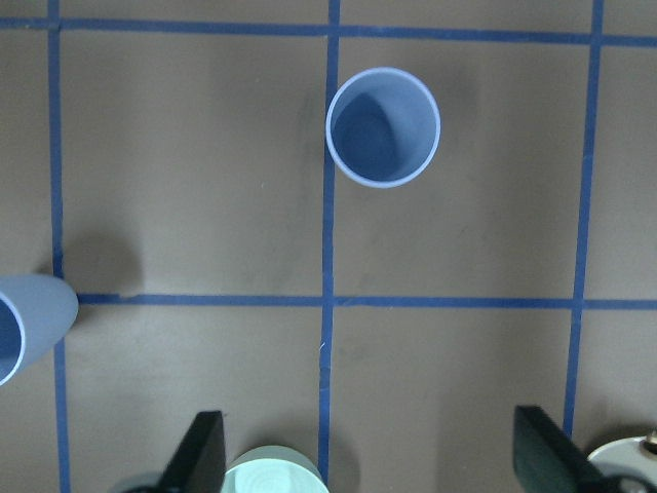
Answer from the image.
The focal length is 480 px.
> What tool-frame translation puts the tip on the cup at x=384, y=115 in cm? Reply in plain English.
You'd move 3.3 centimetres to the right, 14.1 centimetres up and 26.5 centimetres forward.
